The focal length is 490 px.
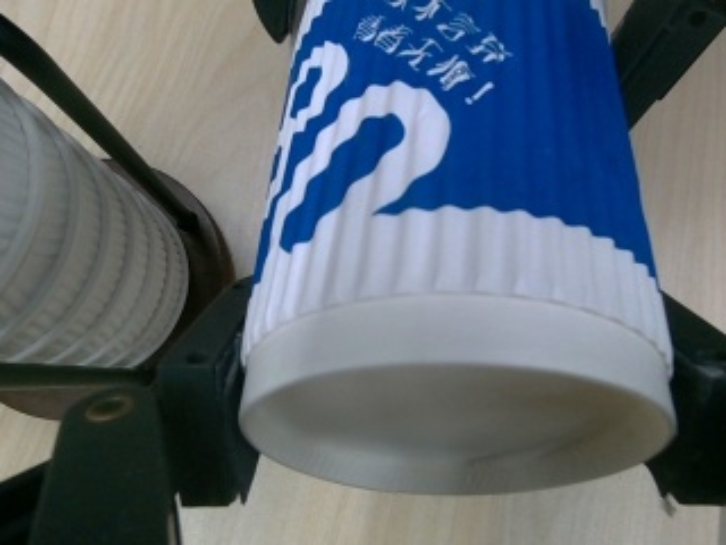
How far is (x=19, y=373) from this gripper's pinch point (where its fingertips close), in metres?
0.101

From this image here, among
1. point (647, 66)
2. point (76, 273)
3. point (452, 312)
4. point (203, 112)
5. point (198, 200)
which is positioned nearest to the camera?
point (452, 312)

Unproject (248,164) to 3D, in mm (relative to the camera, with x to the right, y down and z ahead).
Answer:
(-52, -50, 229)

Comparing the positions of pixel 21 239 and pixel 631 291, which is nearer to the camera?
pixel 631 291

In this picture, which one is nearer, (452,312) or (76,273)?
(452,312)

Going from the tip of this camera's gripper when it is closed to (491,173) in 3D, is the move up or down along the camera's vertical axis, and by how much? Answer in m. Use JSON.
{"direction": "up", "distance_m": 0.019}

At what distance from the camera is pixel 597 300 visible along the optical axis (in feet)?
0.181

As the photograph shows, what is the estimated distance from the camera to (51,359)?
0.142m

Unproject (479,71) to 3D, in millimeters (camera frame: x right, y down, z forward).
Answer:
(16, -27, 64)

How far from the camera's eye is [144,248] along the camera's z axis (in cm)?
16.7

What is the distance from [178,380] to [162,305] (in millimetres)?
123

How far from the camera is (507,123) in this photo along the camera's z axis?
61mm

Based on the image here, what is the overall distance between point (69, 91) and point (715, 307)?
0.830 ft

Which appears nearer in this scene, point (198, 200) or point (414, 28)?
point (414, 28)

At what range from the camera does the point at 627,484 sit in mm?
193

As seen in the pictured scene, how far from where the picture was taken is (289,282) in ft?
0.206

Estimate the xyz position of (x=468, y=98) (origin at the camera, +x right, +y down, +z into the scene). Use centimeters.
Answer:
(1.4, -2.2, 6.3)

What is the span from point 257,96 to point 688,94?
0.217 m

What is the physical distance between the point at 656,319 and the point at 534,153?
26mm

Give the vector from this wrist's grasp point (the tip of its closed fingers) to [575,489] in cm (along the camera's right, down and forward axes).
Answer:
(6.9, 7.9, 7.9)

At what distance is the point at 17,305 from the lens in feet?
0.384

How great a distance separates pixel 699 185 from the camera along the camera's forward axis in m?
0.228

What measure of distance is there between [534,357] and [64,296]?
4.86 inches

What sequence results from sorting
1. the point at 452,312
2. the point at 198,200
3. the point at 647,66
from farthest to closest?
the point at 198,200, the point at 647,66, the point at 452,312

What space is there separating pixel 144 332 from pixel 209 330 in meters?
0.113

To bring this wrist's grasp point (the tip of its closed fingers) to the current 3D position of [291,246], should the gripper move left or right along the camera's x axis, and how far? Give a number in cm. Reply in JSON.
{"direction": "left", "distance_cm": 2.5}

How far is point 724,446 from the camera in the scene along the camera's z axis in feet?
0.213
